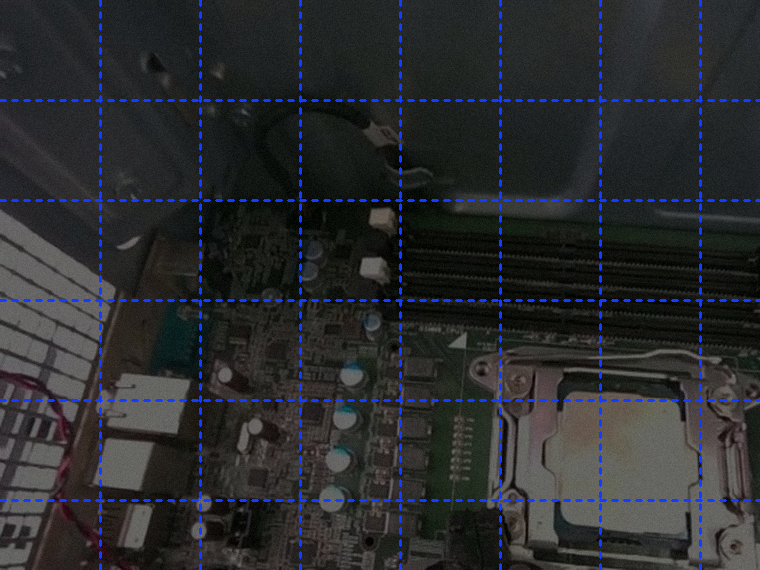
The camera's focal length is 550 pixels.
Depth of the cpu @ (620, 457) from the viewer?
It's about 17.6 centimetres away.

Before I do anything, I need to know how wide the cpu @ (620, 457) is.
I'd estimate 4.9 centimetres.

